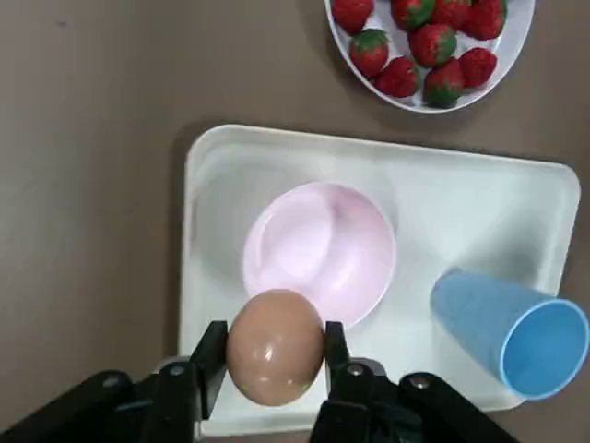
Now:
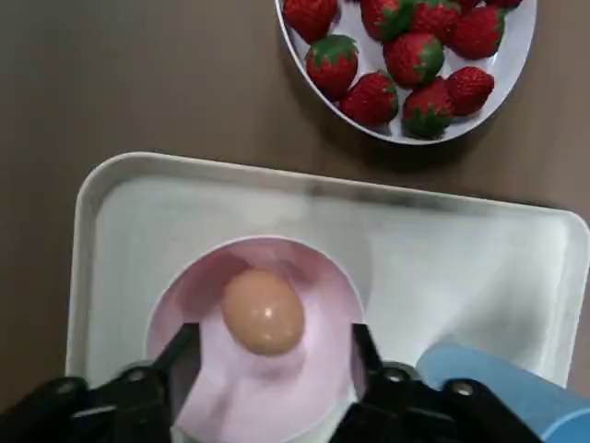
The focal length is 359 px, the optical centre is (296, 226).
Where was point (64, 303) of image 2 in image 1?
[178, 237]
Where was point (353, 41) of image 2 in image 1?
[385, 33]
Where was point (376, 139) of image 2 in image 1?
[403, 110]
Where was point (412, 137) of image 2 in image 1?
[431, 107]
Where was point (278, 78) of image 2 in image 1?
[327, 64]
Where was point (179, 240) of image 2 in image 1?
[257, 190]
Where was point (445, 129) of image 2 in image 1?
[458, 99]
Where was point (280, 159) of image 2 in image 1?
[329, 127]
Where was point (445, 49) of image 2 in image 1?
[458, 34]
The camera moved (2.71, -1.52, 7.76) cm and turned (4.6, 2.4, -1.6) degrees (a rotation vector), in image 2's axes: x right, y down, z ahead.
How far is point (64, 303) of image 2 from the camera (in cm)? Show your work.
Same point in image 1: (178, 237)
Lens distortion: small
Corrected for the turn = (178, 237) rotated by (-4.6, -2.4, 1.6) degrees = (160, 263)
Parallax in x = 160 - 64 = 96 px
Pixels from centre = 160 - 296 = -136 px
Depth = (focal length · move right - pixels from centre · move ahead) / parallax = (359 · 2.71 - (-136) · 7.76) / 96 = (972.89 - (-1055.36)) / 96 = 2028.25 / 96 = 21.1 cm
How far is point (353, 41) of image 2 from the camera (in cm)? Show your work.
Same point in image 1: (385, 33)
Lens distortion: small
Corrected for the turn = (385, 33) rotated by (-4.6, -2.4, 1.6) degrees = (371, 72)
Parallax in y = 72 - 41 = 31 px
Pixels from centre = 72 - 226 = -154 px
Depth = (focal length · move down - pixels from centre · move ahead) / parallax = (359 · (-1.52) - (-154) · 7.76) / 31 = (-545.68 - (-1195.04)) / 31 = 649.36 / 31 = 20.9 cm
